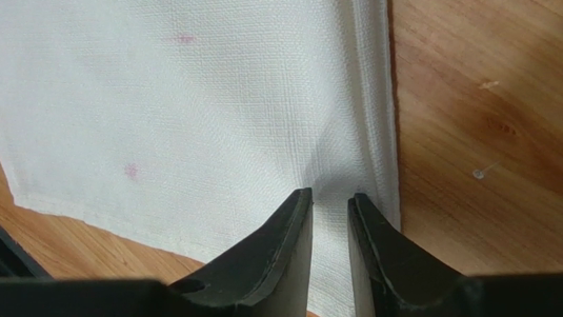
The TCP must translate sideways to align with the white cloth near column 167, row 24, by 61mm left.
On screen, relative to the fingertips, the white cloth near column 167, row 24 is higher.
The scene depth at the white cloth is 167mm.
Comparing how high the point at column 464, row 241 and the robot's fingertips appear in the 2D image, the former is lower.
